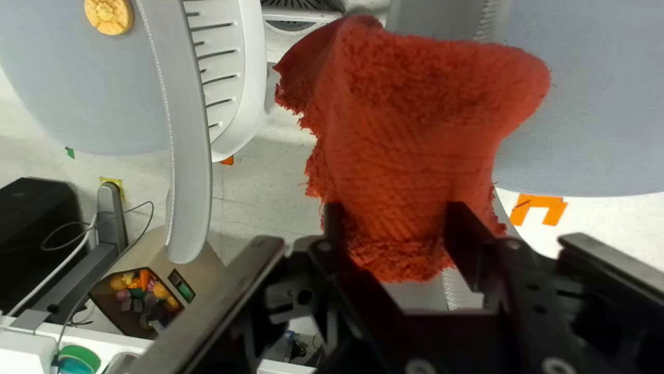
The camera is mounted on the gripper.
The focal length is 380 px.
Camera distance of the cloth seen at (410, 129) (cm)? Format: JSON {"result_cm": 14.0}
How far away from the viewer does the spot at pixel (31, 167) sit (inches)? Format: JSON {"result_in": 53.4}
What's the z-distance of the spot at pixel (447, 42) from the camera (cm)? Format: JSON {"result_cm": 12.9}
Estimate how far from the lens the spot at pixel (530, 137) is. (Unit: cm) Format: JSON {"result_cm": 59.1}
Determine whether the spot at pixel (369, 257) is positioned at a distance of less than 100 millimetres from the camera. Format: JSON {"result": false}
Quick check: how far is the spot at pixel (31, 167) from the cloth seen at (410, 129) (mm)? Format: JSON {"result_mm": 1638}
